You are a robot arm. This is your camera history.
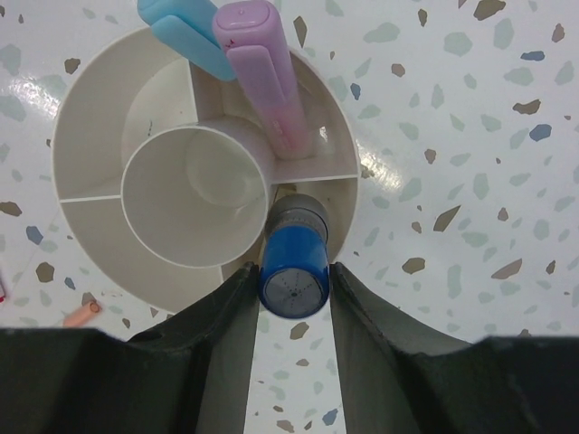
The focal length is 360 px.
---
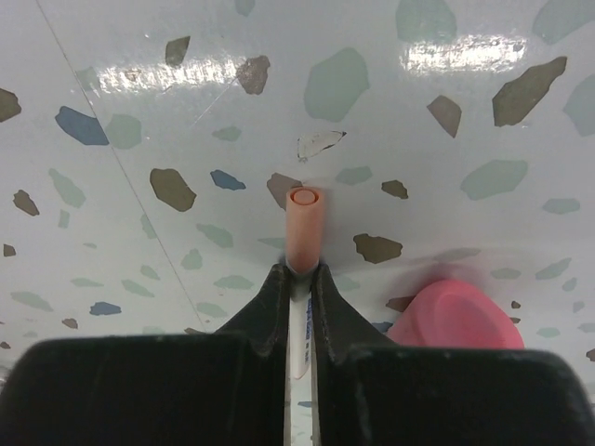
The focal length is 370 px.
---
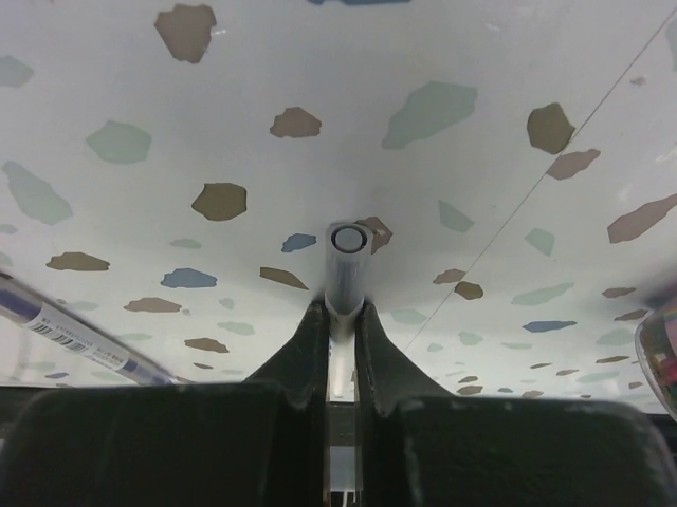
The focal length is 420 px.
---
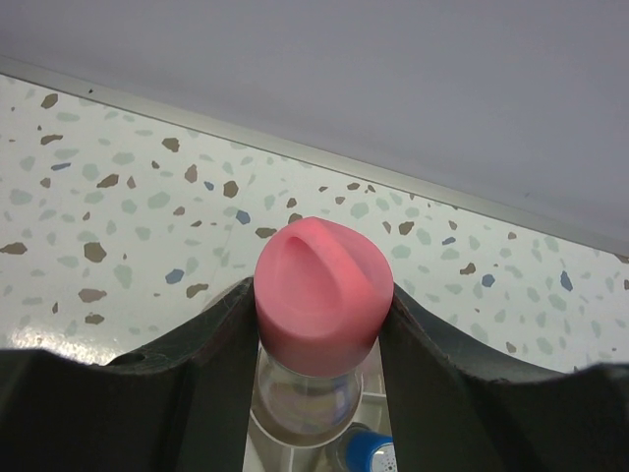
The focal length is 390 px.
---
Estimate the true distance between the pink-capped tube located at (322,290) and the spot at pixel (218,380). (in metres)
Approximately 0.036m.
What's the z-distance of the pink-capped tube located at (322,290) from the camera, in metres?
Approximately 0.107m.
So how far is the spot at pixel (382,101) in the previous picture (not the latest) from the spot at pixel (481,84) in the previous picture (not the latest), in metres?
Approximately 0.018m.
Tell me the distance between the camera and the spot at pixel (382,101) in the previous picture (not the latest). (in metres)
Approximately 0.078m.
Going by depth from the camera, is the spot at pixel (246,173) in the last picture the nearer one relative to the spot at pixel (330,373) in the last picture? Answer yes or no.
No.
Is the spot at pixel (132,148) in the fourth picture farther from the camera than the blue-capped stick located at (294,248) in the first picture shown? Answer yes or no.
Yes.
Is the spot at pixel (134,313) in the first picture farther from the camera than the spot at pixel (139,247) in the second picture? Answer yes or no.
Yes.
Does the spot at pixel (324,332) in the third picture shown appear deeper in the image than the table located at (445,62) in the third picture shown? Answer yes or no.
Yes.
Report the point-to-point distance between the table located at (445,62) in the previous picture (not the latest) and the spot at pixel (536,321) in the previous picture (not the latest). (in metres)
Approximately 0.120m.
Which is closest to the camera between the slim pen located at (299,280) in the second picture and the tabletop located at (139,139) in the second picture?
The tabletop.
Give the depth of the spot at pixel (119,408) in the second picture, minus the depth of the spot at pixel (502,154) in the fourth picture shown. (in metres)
-0.333m.
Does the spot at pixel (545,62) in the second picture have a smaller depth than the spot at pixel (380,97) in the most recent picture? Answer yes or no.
Yes.
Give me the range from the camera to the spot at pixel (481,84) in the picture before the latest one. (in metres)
Approximately 0.075m.
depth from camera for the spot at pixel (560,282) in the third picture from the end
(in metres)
Approximately 0.146m.
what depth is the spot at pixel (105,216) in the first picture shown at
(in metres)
Approximately 0.193m.
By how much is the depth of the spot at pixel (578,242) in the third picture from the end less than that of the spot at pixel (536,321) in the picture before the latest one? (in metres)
0.030m.
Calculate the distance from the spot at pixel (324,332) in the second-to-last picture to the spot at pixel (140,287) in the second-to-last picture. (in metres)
Approximately 0.067m.
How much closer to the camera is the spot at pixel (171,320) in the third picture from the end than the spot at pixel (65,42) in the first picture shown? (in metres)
0.048m.
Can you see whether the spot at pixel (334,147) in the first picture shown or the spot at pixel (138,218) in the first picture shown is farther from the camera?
The spot at pixel (334,147) in the first picture shown.
